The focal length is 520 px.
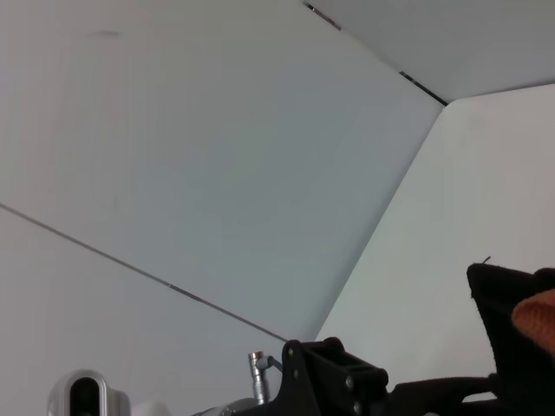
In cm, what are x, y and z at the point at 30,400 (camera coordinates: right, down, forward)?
(-30.1, 22.9, 63.1)

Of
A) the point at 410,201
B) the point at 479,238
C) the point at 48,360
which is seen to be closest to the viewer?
the point at 479,238

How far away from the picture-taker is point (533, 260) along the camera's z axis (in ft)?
1.571

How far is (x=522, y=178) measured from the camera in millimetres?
548

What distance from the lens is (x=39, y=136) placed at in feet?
1.983

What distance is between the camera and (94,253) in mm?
636

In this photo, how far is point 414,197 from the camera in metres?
0.717

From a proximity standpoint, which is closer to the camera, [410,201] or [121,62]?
[121,62]

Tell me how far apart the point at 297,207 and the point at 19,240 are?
1.122 ft

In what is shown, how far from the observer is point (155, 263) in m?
0.662

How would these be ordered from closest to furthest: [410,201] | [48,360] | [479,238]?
[479,238]
[48,360]
[410,201]

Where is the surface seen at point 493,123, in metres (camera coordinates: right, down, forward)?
(0.256, -0.104, 0.644)

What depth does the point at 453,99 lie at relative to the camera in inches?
29.26

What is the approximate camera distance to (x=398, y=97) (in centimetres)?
74.7

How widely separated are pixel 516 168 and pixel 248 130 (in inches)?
12.69

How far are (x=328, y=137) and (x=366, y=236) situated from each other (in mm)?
155

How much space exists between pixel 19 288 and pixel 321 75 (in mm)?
456

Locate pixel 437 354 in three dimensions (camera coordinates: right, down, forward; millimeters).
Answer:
(153, 144, 524)

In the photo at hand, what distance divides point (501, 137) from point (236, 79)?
32.8cm

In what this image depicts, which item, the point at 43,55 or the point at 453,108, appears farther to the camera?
the point at 453,108

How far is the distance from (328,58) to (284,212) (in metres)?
0.215

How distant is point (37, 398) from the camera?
63.3 centimetres
